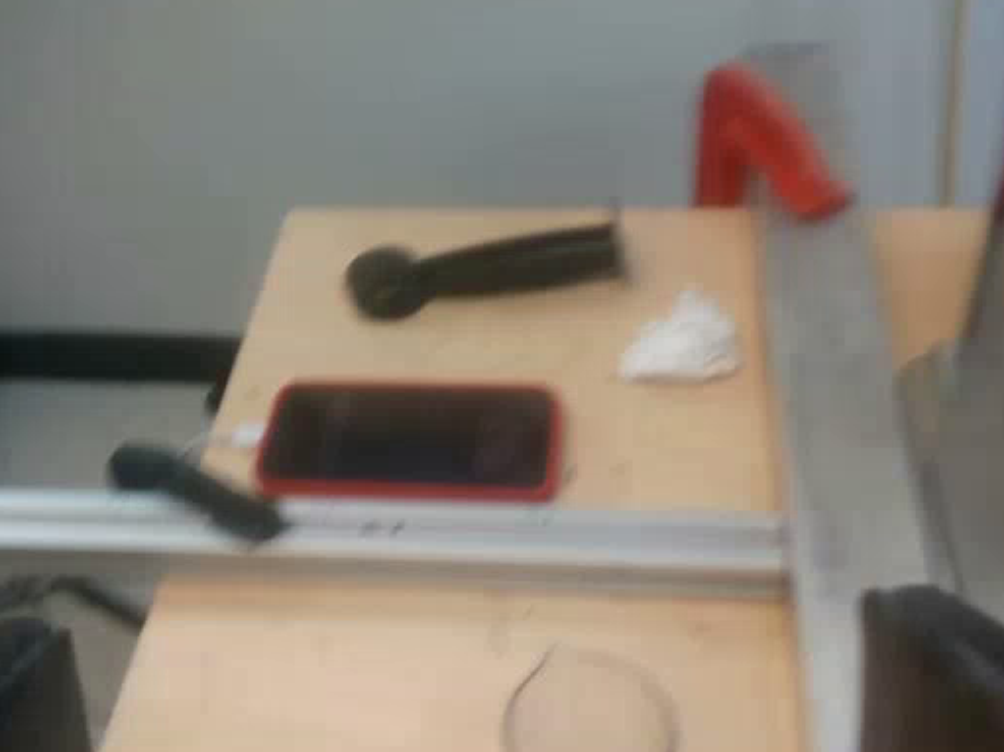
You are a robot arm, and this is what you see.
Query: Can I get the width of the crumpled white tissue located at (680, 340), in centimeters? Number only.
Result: 4.9
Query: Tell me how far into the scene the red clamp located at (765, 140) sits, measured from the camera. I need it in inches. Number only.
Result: 25.5
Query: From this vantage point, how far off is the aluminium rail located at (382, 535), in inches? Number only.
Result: 21.0
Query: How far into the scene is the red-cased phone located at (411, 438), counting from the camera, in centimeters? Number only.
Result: 58.9
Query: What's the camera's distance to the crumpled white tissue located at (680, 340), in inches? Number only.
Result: 24.1
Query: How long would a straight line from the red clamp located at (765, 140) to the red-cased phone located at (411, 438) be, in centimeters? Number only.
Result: 25.5
